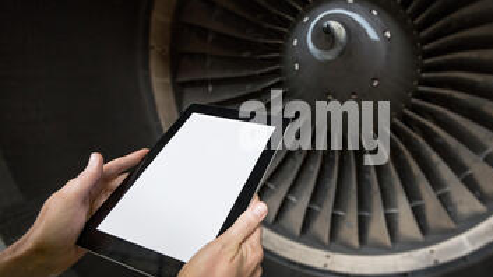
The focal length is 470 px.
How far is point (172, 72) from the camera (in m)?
0.82
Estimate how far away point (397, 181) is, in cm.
75.9
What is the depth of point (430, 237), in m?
0.76
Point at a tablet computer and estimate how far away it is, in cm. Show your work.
Position in the image: (185, 190)
Opposite edges: (106, 258), (268, 115)
Size in the image = sqrt((268 - 106)^2 + (258 - 115)^2) = 216 px
Real size ≈ 25.0 cm
Distance from the camera = focal length * real size / size in the image = 470 * 25.0 / 216 = 54.4 cm
